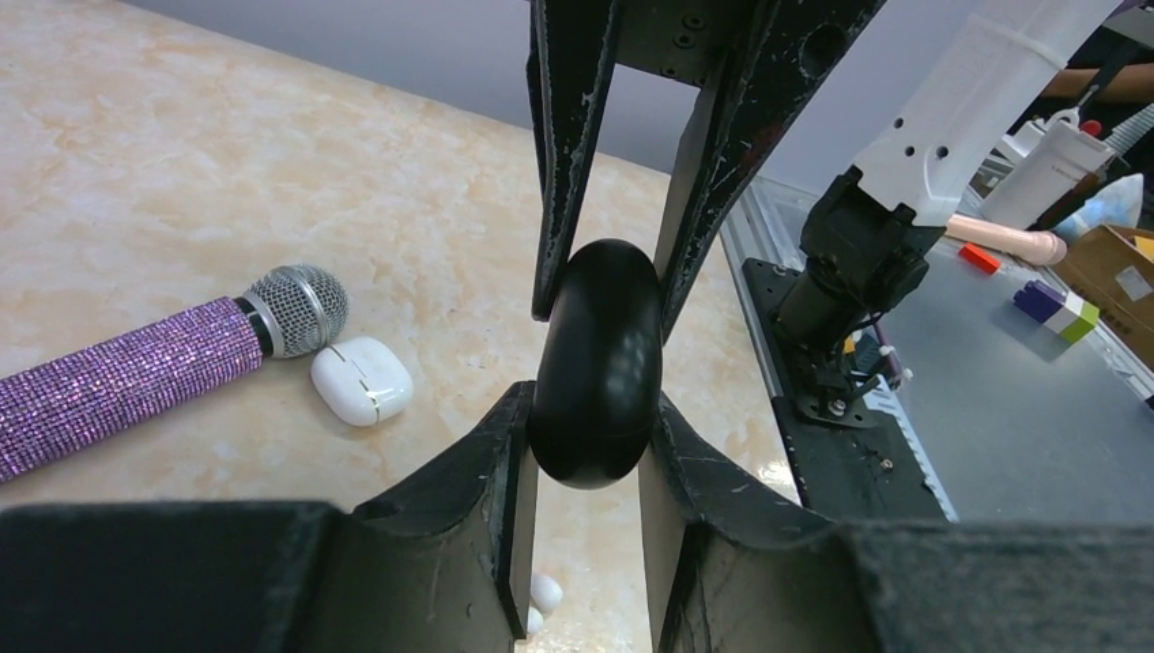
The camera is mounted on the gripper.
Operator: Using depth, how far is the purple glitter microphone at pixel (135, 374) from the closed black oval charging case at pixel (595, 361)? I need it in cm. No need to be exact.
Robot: About 25cm.
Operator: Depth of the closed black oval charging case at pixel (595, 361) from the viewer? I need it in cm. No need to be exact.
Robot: About 11cm.
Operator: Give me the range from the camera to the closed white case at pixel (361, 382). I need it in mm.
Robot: About 312mm.
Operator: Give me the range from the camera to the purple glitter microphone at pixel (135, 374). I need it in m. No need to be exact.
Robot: About 0.26m.
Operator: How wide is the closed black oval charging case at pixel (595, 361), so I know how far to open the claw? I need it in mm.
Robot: About 24mm.
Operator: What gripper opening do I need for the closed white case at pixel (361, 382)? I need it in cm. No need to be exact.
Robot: About 4cm.
